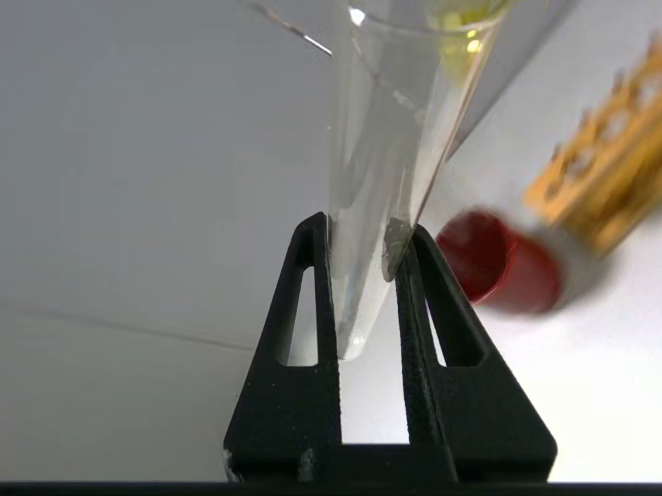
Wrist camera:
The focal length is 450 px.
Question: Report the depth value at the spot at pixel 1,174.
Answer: The distance between the lens and the spot at pixel 1,174 is 41.2 centimetres.

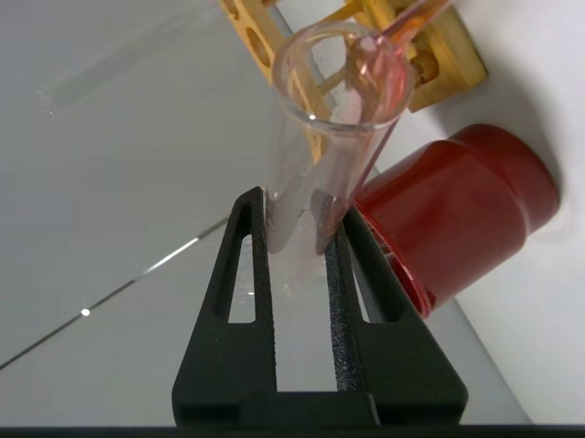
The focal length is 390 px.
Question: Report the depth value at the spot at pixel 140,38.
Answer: The distance between the lens and the spot at pixel 140,38 is 37.7 centimetres.

